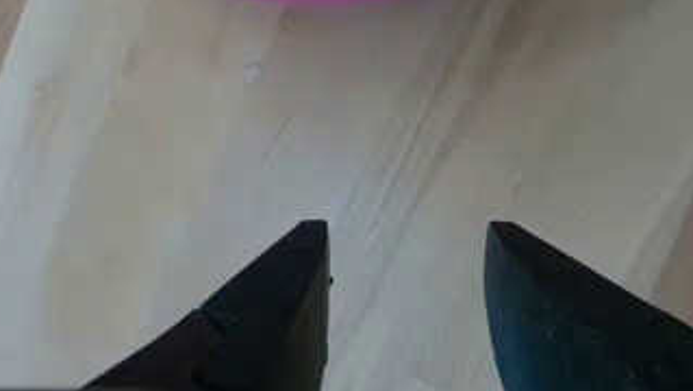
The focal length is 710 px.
In camera coordinates, pixel (x=303, y=268) has a depth of 8.7 centimetres.
The photo places pixel (x=290, y=326) at a depth of 7.2 centimetres.
Pixel (x=281, y=64) is at a depth of 23.1 centimetres.
distance from pixel (x=281, y=64) to pixel (x=216, y=283) is roughly 8.2 centimetres
Subtracting the depth of pixel (x=492, y=5) from that of pixel (x=216, y=283) gives 4.2 centimetres.
The segment joining pixel (x=303, y=268) and pixel (x=205, y=170) has a length of 16.6 centimetres.
Pixel (x=153, y=120) is at a depth of 24.5 centimetres.
